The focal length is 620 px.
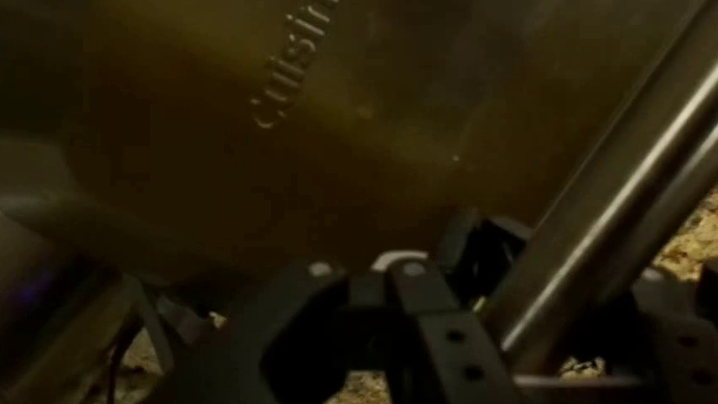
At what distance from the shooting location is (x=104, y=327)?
17.01 inches

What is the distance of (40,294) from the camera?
14.25 inches

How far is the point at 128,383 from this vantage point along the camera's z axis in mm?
549

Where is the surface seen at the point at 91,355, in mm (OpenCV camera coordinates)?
(-187, 108, 435)

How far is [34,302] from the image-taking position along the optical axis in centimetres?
35.7

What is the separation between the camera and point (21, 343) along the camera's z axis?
0.343m

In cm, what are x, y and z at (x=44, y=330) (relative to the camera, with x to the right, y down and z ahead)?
(-18.1, 7.4, 35.8)

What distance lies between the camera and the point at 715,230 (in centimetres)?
42.3

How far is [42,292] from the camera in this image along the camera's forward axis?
0.363 metres

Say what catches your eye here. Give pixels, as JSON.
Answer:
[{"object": "bar", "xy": [675, 134]}]

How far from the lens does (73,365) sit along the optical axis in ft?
1.331
